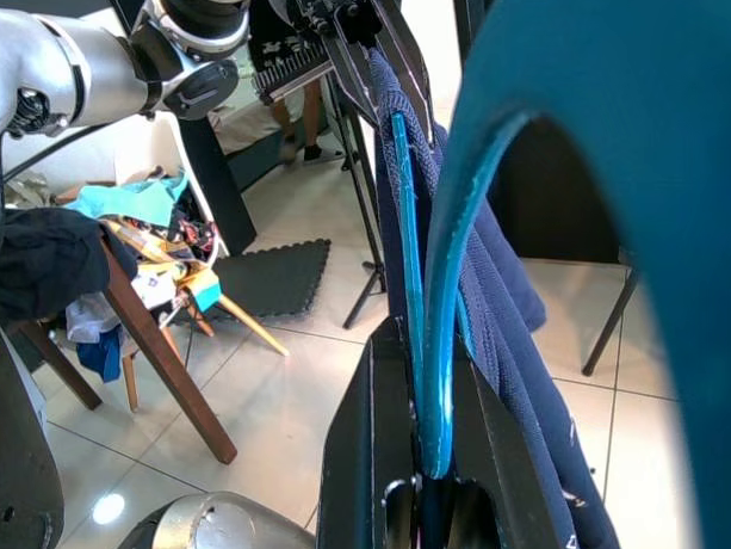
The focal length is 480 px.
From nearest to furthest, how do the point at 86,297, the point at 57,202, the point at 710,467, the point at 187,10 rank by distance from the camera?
the point at 710,467, the point at 187,10, the point at 86,297, the point at 57,202

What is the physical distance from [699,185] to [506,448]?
4.2 centimetres

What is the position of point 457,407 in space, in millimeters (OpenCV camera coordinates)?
(14, 20, 74)

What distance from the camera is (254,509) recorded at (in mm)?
385

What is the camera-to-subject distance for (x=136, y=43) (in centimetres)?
31.8

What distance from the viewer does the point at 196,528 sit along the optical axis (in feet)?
1.085

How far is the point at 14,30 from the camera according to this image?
259 mm

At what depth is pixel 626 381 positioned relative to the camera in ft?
3.848

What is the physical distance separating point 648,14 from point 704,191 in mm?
20

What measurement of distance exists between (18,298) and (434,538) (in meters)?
0.937

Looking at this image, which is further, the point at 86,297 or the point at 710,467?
the point at 86,297

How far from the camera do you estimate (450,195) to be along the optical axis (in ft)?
0.200

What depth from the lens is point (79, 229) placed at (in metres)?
0.847

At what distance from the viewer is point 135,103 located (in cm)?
32.5

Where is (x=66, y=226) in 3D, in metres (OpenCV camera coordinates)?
(-0.522, -0.085, 0.843)

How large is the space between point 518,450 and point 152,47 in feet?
1.130

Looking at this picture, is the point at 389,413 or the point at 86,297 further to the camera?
the point at 86,297
